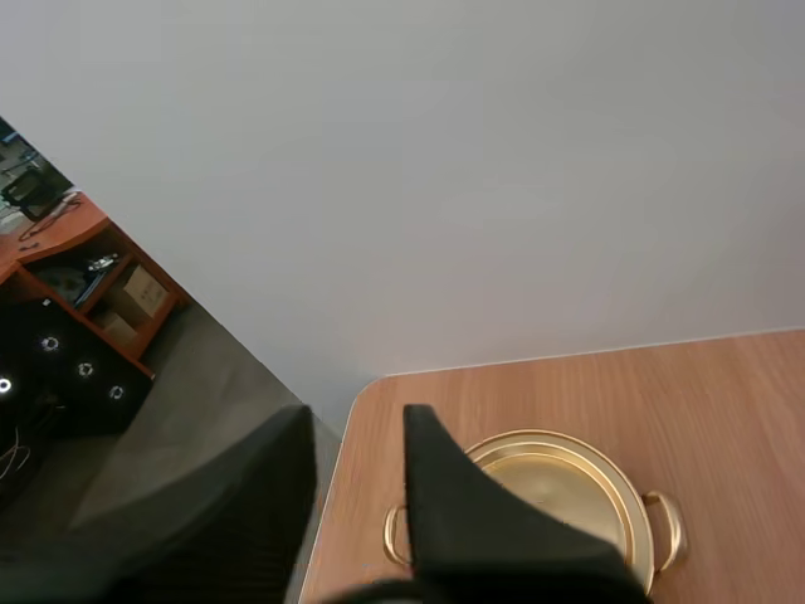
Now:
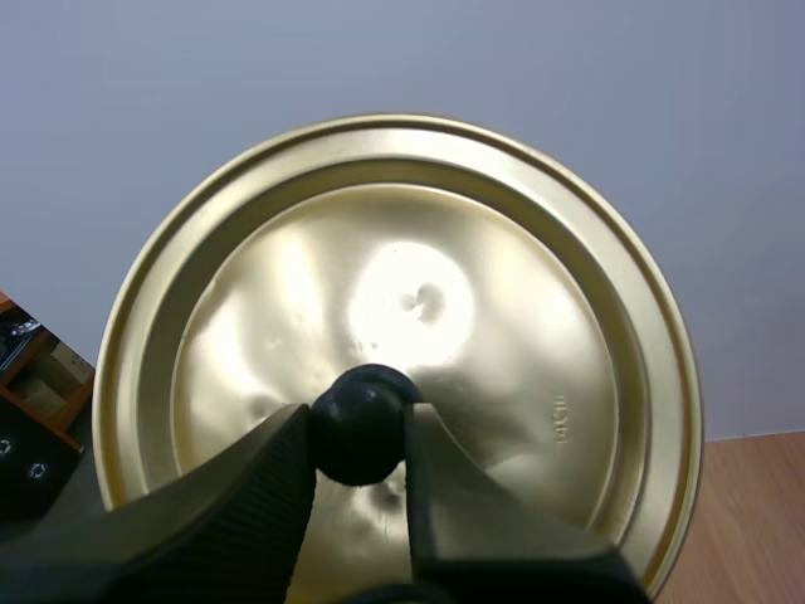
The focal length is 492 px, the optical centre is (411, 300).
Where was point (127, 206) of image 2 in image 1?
[155, 56]
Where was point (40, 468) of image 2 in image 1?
[119, 390]
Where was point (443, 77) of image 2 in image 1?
out of view
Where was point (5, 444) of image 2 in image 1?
[88, 367]
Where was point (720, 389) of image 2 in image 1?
[782, 270]
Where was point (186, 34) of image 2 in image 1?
out of view
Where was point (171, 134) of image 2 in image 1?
out of view
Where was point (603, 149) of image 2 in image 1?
out of view
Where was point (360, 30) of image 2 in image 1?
out of view
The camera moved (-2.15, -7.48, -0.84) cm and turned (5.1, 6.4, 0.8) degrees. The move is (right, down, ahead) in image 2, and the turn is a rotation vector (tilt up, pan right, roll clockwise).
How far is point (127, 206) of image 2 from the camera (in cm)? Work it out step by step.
Same point in image 1: (155, 56)
Lens distortion: small
With the camera's turn undone = (155, 56) rotated by (-5.1, -6.4, -0.8) degrees = (90, 98)
Shift in y = 98 − 206 = -108 px
Pixels from centre = 98 − 300 = -202 px
Depth = (focal length × move down − pixels from centre × move ahead) / shift = (492 × (-7.48) − (-202) × (-0.84)) / (-108) = (-3680.16 − 169.68) / (-108) = -3849.84 / (-108) = 35.6 cm
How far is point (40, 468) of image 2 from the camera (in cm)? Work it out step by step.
Same point in image 1: (119, 390)
Lens distortion: small
With the camera's turn undone = (119, 390) rotated by (-5.1, -6.4, -0.8) degrees = (33, 450)
Shift in y = 450 − 468 = -18 px
Pixels from centre = 450 − 300 = 150 px
Depth = (focal length × move down − pixels from centre × move ahead) / shift = (492 × (-7.48) − 150 × (-0.84)) / (-18) = (-3680.16 − (-126)) / (-18) = -3554.16 / (-18) = 197.5 cm
